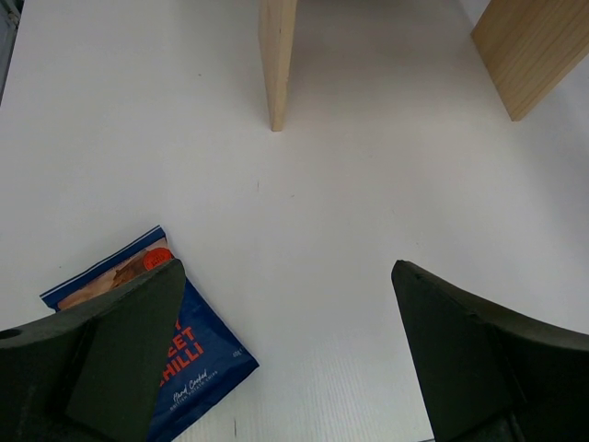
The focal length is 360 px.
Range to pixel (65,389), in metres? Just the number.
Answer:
0.072
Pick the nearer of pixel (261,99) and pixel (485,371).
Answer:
pixel (485,371)
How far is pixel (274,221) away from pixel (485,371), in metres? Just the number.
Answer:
0.379
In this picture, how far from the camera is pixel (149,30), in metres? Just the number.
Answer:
0.564
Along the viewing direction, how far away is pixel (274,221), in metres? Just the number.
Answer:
0.451
